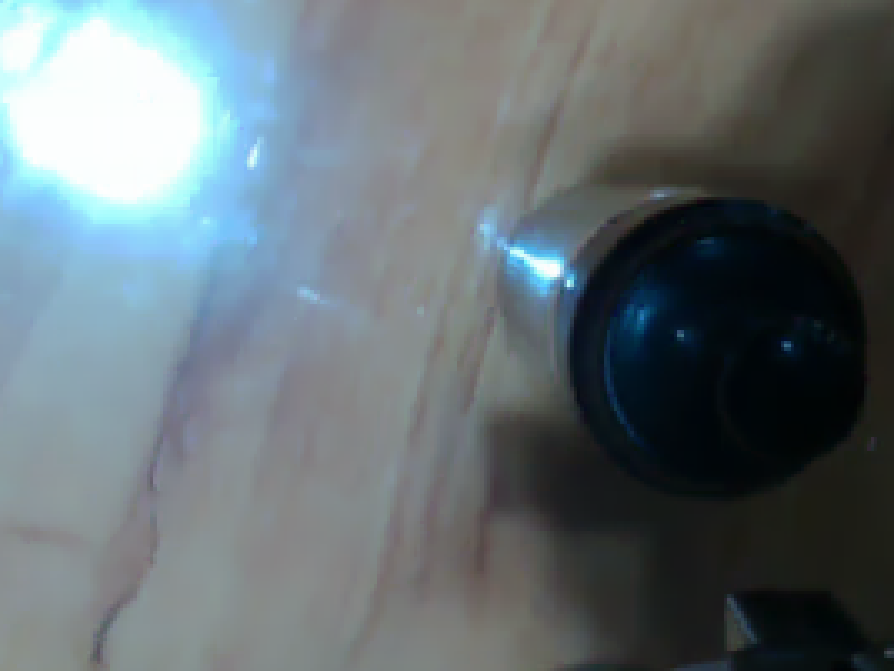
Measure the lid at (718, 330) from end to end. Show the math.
Physical size: about 6.0 cm
Opposite edges: (718, 201), (718, 495)
Size in the image = 495 - 201 = 294 px
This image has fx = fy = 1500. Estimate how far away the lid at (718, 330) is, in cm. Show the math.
Distance = focal length * physical size / size in the image = 1500 * 6.0 / 294 = 30.6 cm
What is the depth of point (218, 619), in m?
0.417
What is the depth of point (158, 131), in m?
0.403
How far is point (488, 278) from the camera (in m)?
0.420
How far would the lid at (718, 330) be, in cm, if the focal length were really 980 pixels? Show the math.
Distance = focal length * physical size / size in the image = 980 * 6.0 / 294 = 20.0 cm
